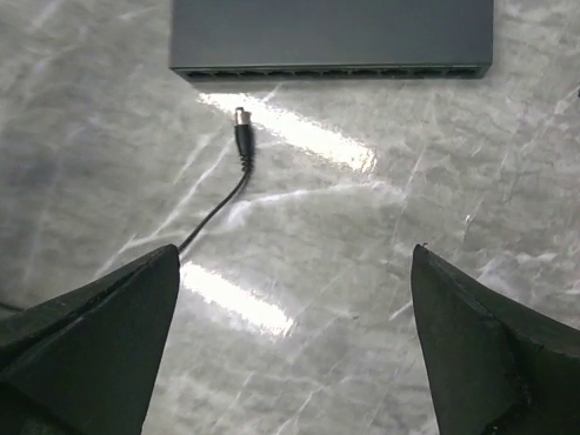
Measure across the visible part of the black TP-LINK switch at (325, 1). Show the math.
Physical size ≈ 15.7 cm
Edges: (173, 1), (492, 1)
Size in the image = 492 - 173 = 319 px
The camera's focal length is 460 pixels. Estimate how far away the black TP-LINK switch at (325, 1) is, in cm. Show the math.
Distance = focal length × physical size / size in the image = 460 × 15.7 / 319 = 22.6 cm
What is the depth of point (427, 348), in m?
0.13
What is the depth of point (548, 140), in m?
0.23
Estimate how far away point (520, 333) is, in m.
0.08
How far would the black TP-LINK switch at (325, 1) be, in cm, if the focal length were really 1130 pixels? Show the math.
Distance = focal length × physical size / size in the image = 1130 × 15.7 / 319 = 55.6 cm
